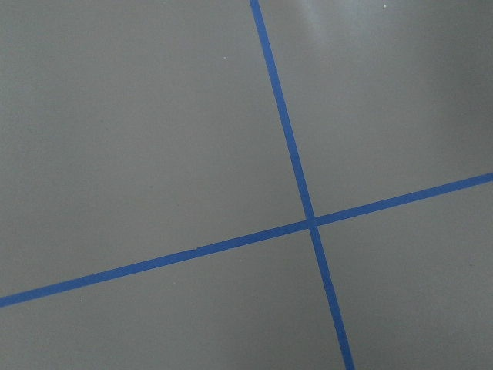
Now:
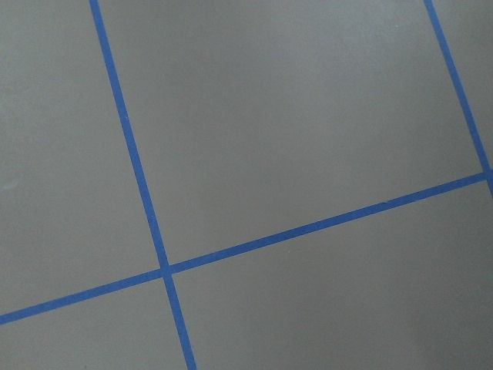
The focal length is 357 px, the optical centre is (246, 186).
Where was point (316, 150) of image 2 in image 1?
[123, 190]
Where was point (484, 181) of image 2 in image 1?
[308, 230]
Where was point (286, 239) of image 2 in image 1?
[81, 286]
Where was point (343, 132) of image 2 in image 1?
[155, 171]
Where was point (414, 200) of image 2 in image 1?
[227, 248]
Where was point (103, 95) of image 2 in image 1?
out of view
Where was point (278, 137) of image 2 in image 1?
[83, 174]
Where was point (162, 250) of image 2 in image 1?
out of view
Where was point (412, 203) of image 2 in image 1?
[225, 251]
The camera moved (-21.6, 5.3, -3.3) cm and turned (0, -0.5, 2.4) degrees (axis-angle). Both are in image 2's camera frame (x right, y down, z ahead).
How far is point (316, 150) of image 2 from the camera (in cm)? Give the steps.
Match in image 1: (123, 190)
Lens distortion: small
With the camera's turn undone = (123, 190) rotated by (0, 0.5, -2.4) degrees = (127, 195)
Disparity in x = 127 - 316 = -189 px
Pixels from centre = 127 - 246 = -119 px
Depth = (focal length · move right - pixels from centre · move ahead) / disparity = (357 · (-21.6) - (-119) · (-3.3)) / (-189) = (-7711.2 - 392.7) / (-189) = -8103.9 / (-189) = 42.9 cm
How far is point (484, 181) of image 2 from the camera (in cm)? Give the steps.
Match in image 1: (308, 230)
Lens distortion: small
With the camera's turn undone = (308, 230) rotated by (0, 0.5, -2.4) degrees = (313, 227)
Disparity in x = 313 - 484 = -171 px
Pixels from centre = 313 - 246 = 67 px
Depth = (focal length · move right - pixels from centre · move ahead) / disparity = (357 · (-21.6) - 67 · (-3.3)) / (-171) = (-7711.2 - (-221.1)) / (-171) = -7490.1 / (-171) = 43.8 cm
